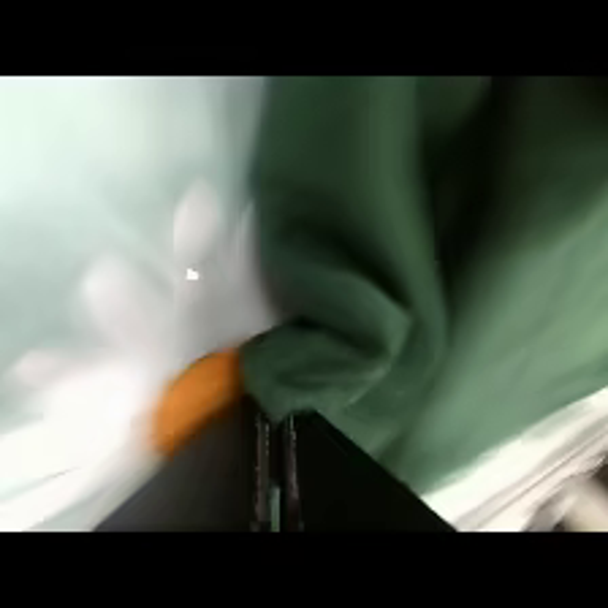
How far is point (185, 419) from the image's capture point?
181mm

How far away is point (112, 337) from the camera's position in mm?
153

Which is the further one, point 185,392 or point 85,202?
point 185,392

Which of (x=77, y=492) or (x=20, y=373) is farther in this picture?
(x=77, y=492)

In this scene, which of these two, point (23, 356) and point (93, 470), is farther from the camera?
point (93, 470)

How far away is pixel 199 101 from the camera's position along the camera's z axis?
135mm

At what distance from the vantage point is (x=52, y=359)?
0.474ft

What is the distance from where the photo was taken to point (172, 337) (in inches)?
6.53

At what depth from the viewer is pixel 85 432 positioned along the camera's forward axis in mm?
162

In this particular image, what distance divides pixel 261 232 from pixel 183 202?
28 millimetres

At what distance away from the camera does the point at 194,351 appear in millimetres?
174

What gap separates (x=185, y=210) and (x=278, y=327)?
55 millimetres

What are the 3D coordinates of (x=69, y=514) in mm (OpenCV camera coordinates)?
(-57, 53, 172)

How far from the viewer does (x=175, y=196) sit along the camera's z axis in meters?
0.143

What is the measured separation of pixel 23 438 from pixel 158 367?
0.119 feet

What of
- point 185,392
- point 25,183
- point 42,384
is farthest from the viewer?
point 185,392

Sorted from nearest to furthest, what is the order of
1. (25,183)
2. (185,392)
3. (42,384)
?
(25,183) < (42,384) < (185,392)

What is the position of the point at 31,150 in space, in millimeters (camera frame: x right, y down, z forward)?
(-45, -29, 116)

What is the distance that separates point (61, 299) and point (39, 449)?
1.60 inches

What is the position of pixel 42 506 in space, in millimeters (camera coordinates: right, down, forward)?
(-61, 48, 164)

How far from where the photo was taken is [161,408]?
0.176 metres

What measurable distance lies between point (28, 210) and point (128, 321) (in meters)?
0.040
